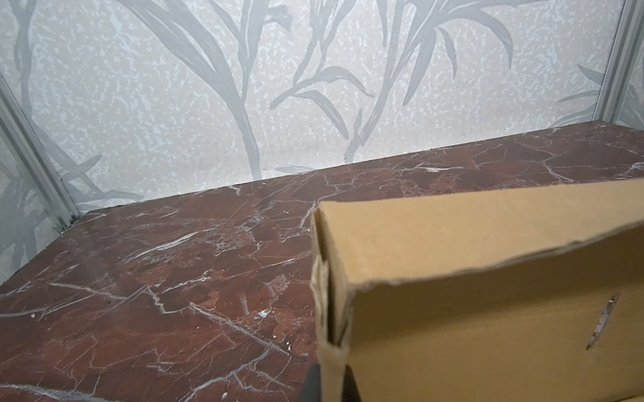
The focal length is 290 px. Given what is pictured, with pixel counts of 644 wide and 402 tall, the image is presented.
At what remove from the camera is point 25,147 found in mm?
557

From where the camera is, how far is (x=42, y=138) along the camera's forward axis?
1.904 ft

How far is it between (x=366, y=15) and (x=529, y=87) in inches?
15.48

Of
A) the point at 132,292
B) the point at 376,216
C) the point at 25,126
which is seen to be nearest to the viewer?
the point at 376,216

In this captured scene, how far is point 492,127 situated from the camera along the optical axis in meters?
0.667

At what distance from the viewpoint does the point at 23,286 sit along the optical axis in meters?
0.404

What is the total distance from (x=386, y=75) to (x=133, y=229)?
0.541 meters

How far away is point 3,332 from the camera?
33.3 cm

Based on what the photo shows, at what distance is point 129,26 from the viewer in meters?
0.531

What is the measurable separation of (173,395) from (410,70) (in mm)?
620

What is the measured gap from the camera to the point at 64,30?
522mm

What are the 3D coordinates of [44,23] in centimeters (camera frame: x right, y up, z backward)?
(-45.4, 27.1, -51.6)

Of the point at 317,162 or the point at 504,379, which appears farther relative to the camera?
the point at 317,162

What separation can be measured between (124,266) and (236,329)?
0.229 metres

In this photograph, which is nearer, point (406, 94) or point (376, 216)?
point (376, 216)

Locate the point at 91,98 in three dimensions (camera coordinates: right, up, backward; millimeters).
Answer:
(-421, 174, -566)

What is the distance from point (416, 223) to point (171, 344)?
0.946 ft

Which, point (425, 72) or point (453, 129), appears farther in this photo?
point (453, 129)

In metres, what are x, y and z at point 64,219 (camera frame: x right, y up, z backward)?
(-0.517, -0.037, -0.614)

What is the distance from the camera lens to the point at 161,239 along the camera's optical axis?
0.463 meters

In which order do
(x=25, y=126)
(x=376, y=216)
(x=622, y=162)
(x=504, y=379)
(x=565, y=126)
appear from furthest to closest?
(x=565, y=126) > (x=25, y=126) > (x=622, y=162) > (x=504, y=379) > (x=376, y=216)

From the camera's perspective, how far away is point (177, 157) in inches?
24.54

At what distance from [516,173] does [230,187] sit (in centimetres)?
52.3
